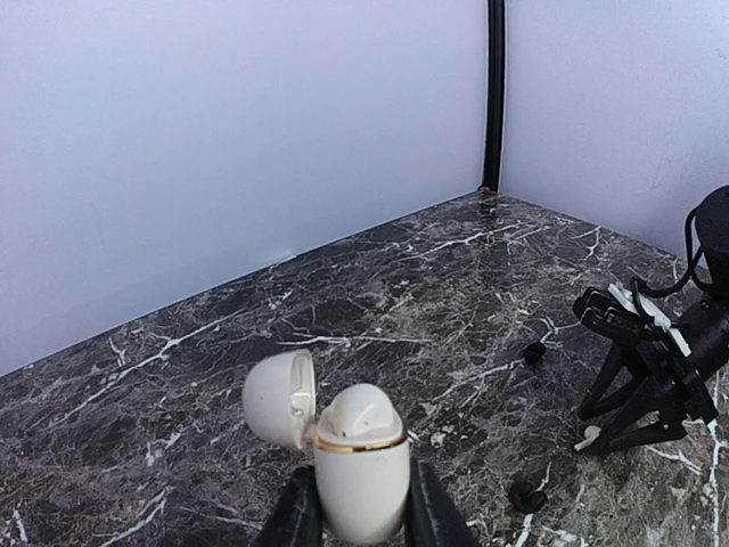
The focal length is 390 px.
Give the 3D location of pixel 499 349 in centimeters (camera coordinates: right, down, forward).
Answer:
(15.5, 7.9, 39.6)

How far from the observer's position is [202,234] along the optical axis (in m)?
0.528

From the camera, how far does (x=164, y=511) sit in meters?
0.242

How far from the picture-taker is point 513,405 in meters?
0.328

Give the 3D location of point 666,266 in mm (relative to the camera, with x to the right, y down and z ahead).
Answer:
(543, -16, 531)

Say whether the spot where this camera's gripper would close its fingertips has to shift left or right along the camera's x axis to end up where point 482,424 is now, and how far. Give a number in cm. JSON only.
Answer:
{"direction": "right", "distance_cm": 10.9}

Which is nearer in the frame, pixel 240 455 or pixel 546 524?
pixel 546 524

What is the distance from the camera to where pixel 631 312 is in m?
0.218

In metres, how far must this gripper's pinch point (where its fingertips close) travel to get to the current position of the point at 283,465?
0.227

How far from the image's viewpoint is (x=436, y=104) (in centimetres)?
73.3

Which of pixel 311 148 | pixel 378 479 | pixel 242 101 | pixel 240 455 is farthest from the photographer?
pixel 311 148

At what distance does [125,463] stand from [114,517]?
57mm

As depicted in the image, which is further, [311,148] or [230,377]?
[311,148]

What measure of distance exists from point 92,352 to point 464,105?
2.724ft

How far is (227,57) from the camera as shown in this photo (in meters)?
0.453

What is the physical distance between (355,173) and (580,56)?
54.7 cm

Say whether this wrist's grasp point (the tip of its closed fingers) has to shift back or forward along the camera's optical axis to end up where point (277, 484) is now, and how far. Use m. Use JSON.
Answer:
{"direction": "forward", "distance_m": 0.178}

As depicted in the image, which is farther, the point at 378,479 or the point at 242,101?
the point at 242,101

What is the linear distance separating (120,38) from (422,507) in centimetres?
53.2

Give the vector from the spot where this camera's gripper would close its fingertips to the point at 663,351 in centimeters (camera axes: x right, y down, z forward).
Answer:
(22.6, 0.2, 13.1)

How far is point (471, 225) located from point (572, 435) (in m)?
0.470

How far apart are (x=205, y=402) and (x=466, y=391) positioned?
0.251 metres

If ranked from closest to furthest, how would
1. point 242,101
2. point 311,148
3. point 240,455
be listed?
point 240,455 → point 242,101 → point 311,148

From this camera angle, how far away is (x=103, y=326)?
0.469m

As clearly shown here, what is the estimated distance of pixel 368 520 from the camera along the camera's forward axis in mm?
72

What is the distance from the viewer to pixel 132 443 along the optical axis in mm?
297

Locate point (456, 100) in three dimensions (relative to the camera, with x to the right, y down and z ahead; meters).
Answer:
(0.217, -0.374, 0.765)
